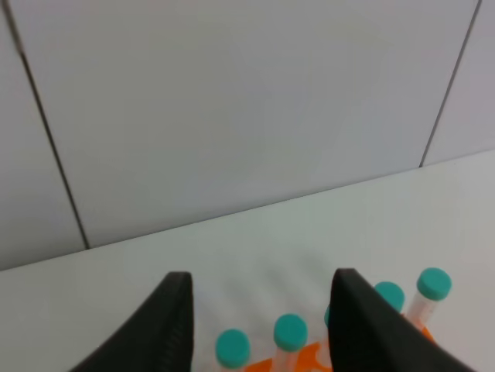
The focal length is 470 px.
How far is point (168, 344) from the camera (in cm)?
9.4
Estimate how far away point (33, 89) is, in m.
0.346
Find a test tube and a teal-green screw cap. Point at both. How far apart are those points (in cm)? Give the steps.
Test tube: at (291, 329), depth ≈ 28.1 cm
Teal-green screw cap: at (233, 349), depth ≈ 27.1 cm
Offset across the image ≈ 3.5 cm
Depth offset = 28.1 - 27.1 = 1.0 cm
Distance = √(offset across the image² + depth offset²) = √(3.5² + 1.0²) = 3.6 cm
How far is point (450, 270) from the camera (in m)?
0.460
